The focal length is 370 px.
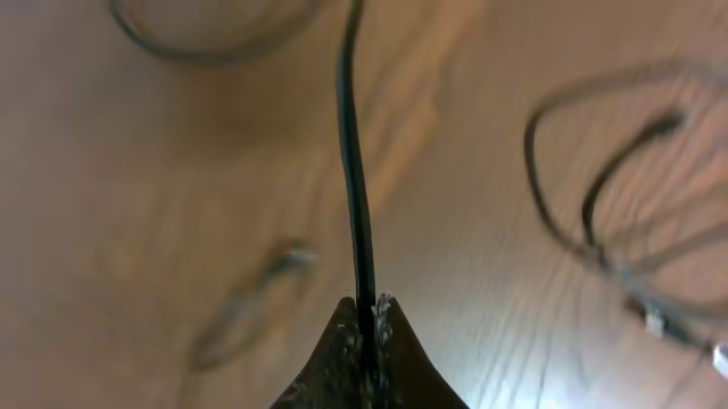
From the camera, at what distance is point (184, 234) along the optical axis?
247 mm

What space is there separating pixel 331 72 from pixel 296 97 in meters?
0.030

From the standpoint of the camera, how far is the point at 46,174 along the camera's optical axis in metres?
0.251

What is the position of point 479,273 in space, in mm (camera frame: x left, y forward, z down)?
(-79, 244, 47)

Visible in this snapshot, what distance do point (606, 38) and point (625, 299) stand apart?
18.1 cm

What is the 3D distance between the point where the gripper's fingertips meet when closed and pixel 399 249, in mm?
153

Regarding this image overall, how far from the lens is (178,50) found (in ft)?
0.845

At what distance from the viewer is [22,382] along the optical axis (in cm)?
24.0

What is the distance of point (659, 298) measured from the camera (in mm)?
242

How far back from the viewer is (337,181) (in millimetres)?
249

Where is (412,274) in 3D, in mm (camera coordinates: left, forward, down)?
(-34, 244, 47)

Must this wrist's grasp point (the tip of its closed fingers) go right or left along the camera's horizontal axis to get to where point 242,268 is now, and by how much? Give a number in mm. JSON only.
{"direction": "left", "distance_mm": 78}

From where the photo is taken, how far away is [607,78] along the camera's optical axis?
254 millimetres

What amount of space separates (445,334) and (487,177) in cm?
10.8

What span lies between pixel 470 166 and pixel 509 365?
0.437 ft

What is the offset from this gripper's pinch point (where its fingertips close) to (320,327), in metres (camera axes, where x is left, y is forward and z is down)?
(0.026, 0.147, 0.047)

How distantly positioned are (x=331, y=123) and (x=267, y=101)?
47 millimetres

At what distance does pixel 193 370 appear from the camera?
240 millimetres

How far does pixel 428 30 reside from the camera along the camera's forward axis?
0.258m

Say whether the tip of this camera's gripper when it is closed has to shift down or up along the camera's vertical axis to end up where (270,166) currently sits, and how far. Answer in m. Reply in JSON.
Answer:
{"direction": "up", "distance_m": 0.059}

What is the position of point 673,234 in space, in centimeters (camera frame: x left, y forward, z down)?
(-21.1, 24.6, 2.1)

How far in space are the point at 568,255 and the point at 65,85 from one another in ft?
1.197
